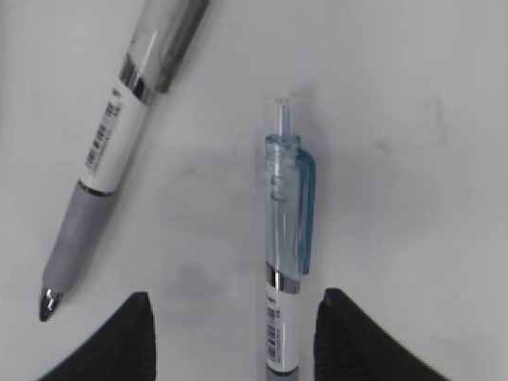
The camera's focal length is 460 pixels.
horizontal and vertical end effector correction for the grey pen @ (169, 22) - left: 1.6 centimeters, up: 6.7 centimeters
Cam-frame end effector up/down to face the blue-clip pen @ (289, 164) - up
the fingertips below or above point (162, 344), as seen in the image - above
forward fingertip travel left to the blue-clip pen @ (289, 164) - 3.4 centimeters
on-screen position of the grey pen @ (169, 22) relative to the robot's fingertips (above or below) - above
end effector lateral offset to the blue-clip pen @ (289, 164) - right: 1.8 centimeters
